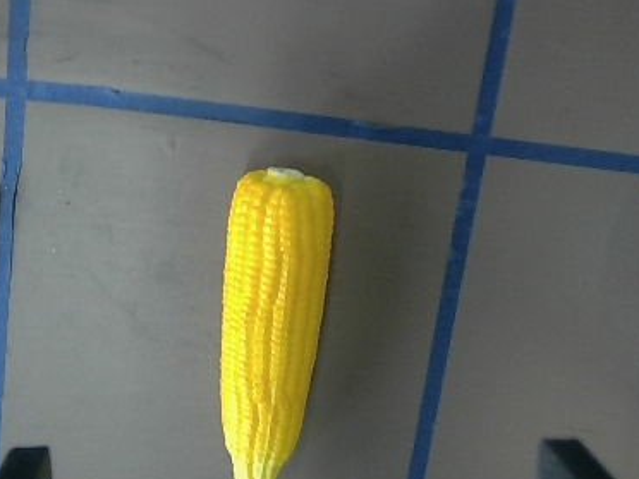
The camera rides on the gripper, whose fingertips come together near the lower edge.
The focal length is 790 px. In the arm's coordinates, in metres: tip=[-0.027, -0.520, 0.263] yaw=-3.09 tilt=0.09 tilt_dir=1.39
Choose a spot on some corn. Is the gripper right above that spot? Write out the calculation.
Corn: pixel (280, 213)
Where the gripper would land: (261, 211)
Gap right in the picture ≈ 0.009 m
Gap up in the picture ≈ 0.000 m
Picture right, in the arm's axes = (cos(yaw), sin(yaw)) = (cos(-3.09), sin(-3.09)) = (-0.999, -0.052)
Picture up, in the arm's axes = (-sin(yaw), cos(yaw)) = (0.052, -0.999)
Move = gap right × picture right + gap up × picture up = 0.009 × (-0.999, -0.052) + 0.000 × (0.052, -0.999) = (-0.009, 0.000) m
New position = tip + move = (-0.027, -0.520) + (-0.009, 0.000) = (-0.036, -0.520) m
Distance to move = √((-0.009)² + 0.000²) = 0.009 m
Lined up (within 0.02 m)? 0.009 < 0.02, so yes
